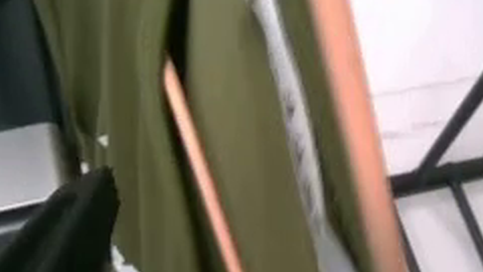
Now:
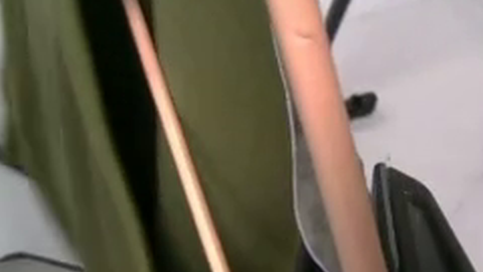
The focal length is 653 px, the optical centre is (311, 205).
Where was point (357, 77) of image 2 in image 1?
out of view
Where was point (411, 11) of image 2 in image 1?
out of view
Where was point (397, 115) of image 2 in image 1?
out of view
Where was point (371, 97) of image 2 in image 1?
out of view
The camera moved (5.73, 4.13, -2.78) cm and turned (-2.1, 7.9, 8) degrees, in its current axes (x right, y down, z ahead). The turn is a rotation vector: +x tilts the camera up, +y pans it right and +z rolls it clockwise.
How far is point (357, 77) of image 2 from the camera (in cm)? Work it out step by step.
In image 1: out of view, so can't triangulate
Depth ≈ 137.3 cm
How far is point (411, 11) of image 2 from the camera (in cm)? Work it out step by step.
In image 1: out of view, so can't triangulate
Depth ≈ 148.6 cm
